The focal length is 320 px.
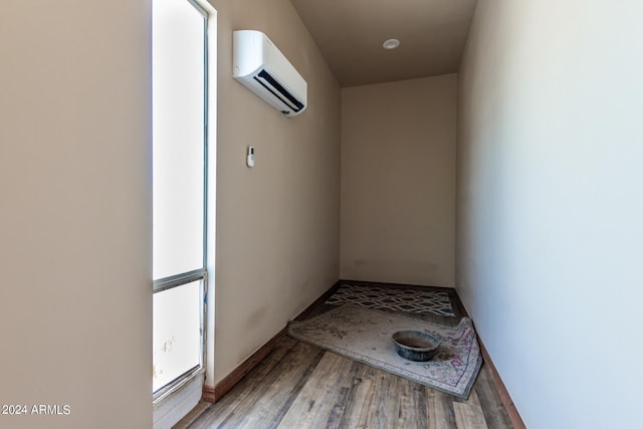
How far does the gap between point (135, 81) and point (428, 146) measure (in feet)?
12.9

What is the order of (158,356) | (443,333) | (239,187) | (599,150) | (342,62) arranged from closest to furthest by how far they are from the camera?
1. (599,150)
2. (158,356)
3. (239,187)
4. (443,333)
5. (342,62)

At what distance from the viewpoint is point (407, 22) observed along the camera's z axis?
10.0ft

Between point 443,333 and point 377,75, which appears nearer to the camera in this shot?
point 443,333

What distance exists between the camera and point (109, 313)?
3.70 feet

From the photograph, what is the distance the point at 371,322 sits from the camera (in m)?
3.06

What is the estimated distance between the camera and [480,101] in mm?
2604

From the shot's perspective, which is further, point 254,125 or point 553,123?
point 254,125

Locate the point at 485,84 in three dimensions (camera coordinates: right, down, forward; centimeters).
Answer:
(124, -98, 242)

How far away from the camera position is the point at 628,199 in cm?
79

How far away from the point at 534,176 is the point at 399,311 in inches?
92.0

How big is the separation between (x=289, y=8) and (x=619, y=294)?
2934 mm

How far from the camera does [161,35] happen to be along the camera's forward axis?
147cm

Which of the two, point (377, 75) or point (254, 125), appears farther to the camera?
point (377, 75)

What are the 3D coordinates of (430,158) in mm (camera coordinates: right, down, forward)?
(1513, -781, 4434)

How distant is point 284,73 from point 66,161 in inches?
59.1

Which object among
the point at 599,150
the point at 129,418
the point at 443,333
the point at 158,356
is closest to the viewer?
the point at 599,150

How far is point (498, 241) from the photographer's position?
6.49 feet

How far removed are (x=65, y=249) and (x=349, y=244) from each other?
4.00 m

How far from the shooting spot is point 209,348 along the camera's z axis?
1.75 meters

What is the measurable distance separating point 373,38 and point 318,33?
0.58 m

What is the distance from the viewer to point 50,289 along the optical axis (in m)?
0.95

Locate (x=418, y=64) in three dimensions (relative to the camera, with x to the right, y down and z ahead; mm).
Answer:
(1212, -1872, 3994)
